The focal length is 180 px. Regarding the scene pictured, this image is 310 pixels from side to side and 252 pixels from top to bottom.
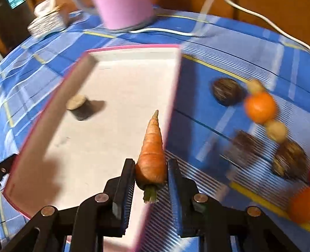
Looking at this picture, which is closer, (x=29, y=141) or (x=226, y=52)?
(x=29, y=141)

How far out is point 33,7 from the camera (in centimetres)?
131.3

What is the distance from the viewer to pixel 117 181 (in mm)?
92

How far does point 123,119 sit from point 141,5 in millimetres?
306

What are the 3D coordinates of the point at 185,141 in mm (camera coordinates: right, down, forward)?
(35, 18, 208)

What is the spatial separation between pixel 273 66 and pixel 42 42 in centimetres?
80.0

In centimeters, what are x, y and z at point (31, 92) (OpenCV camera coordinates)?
(-29.0, -7.4, 34.1)

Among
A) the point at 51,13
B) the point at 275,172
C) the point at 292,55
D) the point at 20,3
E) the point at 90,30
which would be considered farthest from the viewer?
the point at 20,3

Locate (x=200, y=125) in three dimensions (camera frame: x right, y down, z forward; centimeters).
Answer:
(5.6, -0.1, 21.7)

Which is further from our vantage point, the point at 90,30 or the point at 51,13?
the point at 51,13

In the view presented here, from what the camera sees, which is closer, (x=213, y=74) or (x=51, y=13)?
(x=213, y=74)

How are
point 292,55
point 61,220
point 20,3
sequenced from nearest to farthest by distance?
1. point 61,220
2. point 292,55
3. point 20,3

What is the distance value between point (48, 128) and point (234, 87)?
10.95 inches

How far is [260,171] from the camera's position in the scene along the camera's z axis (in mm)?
169

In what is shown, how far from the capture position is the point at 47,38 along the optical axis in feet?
1.96

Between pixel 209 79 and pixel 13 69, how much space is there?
2.093 feet

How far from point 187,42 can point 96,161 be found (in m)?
0.27

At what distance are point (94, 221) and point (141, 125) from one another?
0.17 meters

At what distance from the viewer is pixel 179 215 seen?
0.07 metres

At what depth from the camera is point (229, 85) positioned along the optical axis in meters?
0.22

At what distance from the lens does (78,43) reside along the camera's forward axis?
1.423ft

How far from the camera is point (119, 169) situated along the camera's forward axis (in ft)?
0.64

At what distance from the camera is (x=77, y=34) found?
1.605 ft
